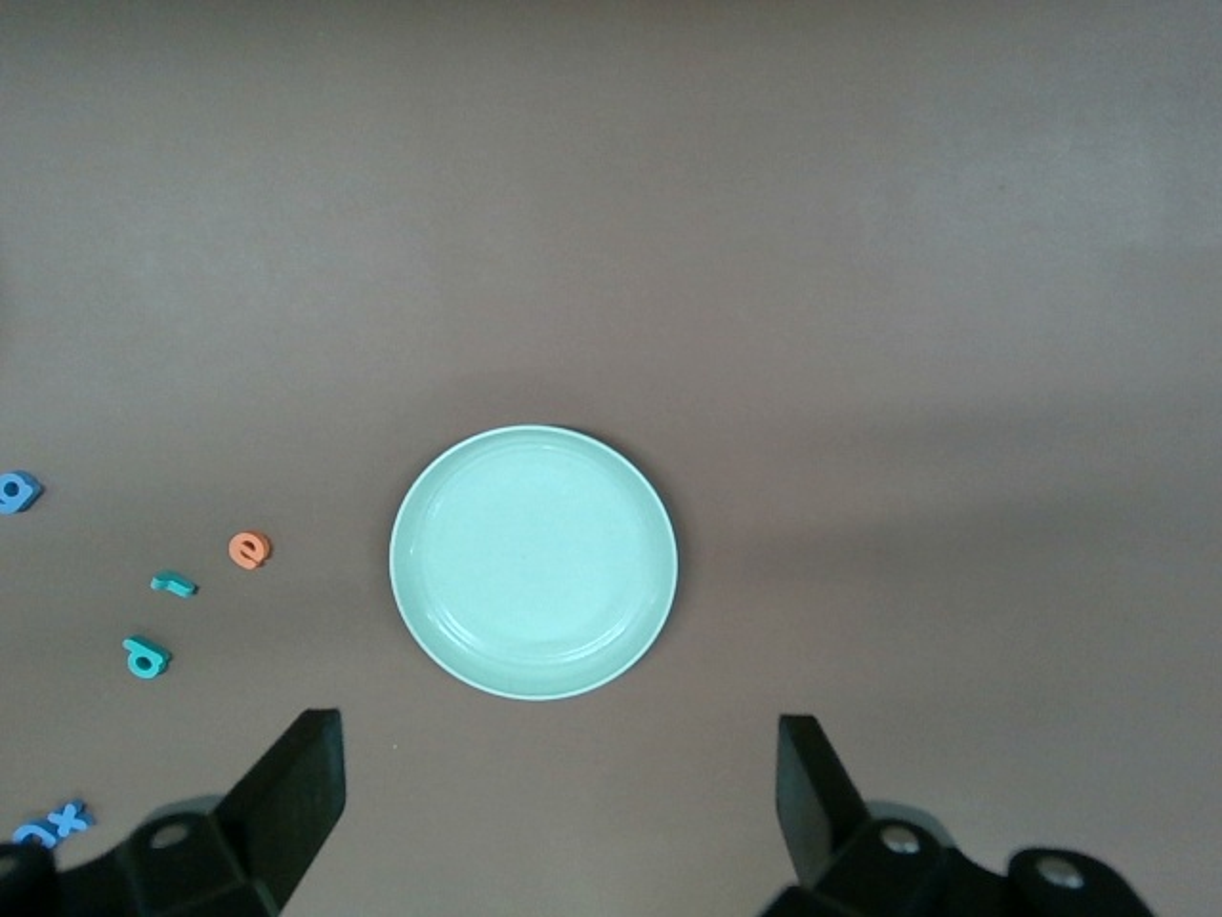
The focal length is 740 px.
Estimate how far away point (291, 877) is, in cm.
12.7
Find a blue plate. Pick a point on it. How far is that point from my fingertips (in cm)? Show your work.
Where the fingertips would meet: at (567, 730), depth ≈ 16.4 cm
Blue plate: at (531, 543), depth ≈ 52.8 cm
Ahead = object depth − fingertip depth = 52.8 − 16.4 = 36.4 cm
Right of the fingertips ≈ -4.9 cm
Down from the fingertips ≈ -0.1 cm
Total distance = √(ahead² + right² + down²) = √(36.4² + (-4.9)² + (-0.1)²) = 36.7 cm
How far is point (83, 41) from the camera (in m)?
0.471
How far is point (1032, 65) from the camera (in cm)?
46.8
